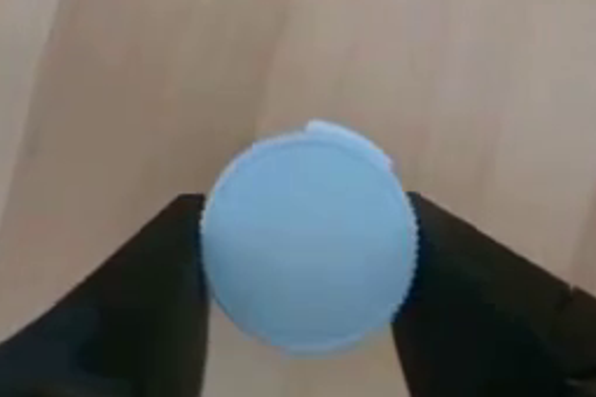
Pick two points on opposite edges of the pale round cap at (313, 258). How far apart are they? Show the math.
Actual span ~ 2.6 cm
Edge pixels: (270, 139), (346, 347)
Span in pixels = sqrt((346 - 270)**2 + (347 - 139)**2) = 221 px
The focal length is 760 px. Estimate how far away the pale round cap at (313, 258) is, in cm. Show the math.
Depth = focal length * actual span / span in pixels = 760 * 2.6 / 221 = 8.9 cm
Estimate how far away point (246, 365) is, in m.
0.153
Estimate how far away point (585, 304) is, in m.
0.071
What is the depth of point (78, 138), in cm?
15.8
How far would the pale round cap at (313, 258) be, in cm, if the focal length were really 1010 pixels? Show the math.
Depth = focal length * actual span / span in pixels = 1010 * 2.6 / 221 = 11.9 cm
